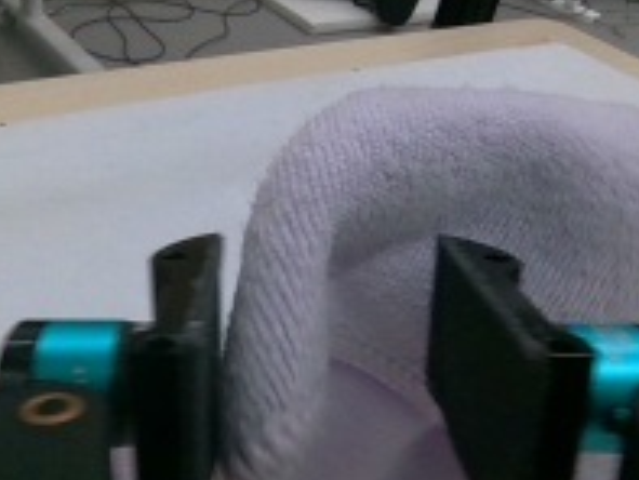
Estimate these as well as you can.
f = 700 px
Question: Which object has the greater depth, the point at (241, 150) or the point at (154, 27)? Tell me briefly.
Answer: Looks like the point at (154, 27).

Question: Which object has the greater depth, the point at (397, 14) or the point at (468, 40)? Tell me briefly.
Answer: Looks like the point at (397, 14).

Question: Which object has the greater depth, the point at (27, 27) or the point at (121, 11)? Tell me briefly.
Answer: Looks like the point at (121, 11).

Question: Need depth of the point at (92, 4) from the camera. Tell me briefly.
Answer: Looks like 2.05 meters.

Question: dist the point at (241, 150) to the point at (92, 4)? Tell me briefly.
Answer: Close to 1.97 meters.

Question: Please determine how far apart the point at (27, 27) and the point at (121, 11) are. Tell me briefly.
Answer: Close to 0.40 meters.

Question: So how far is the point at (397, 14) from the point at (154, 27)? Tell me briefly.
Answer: Roughly 0.77 meters.

